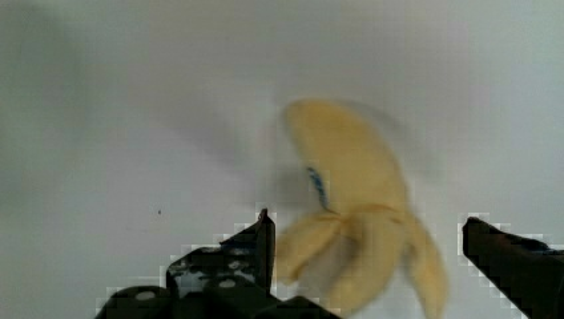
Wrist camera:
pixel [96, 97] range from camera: 201 millimeters
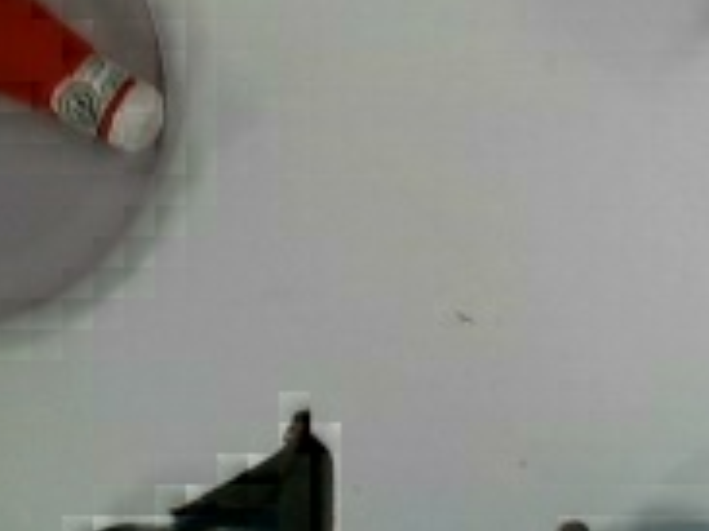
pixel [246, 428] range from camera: 598 millimeters
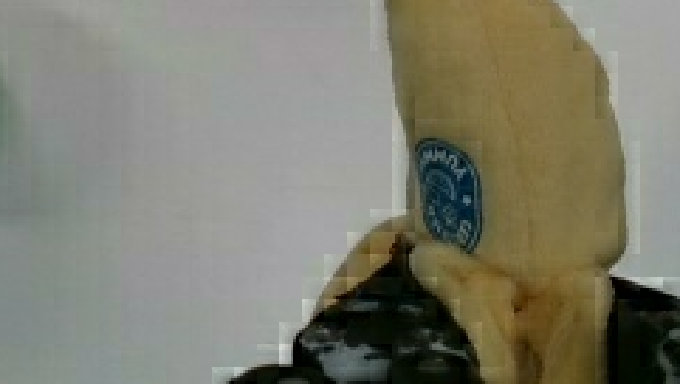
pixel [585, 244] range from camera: 158 millimeters
